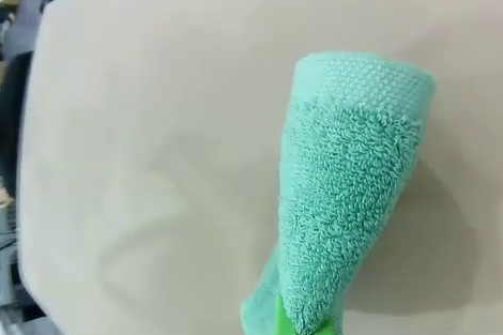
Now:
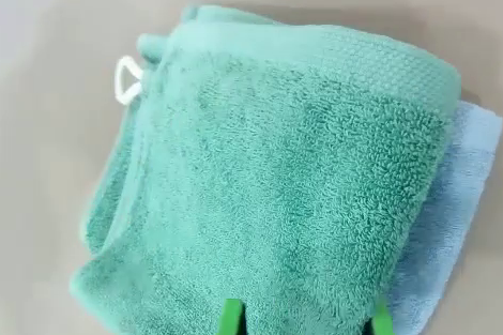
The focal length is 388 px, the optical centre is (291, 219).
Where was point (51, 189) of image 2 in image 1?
[392, 326]
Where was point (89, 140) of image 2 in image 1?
[483, 285]
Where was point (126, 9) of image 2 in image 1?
out of view
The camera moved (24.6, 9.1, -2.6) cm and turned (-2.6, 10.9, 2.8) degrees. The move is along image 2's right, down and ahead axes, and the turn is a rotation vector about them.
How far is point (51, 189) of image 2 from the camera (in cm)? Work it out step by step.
Match in image 1: (392, 326)
Lens distortion: too large to triangulate
Depth by eye ≈ 31.0 cm
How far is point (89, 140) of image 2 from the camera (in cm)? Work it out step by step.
Match in image 1: (483, 285)
Lens distortion: too large to triangulate
Depth by eye ≈ 28.1 cm
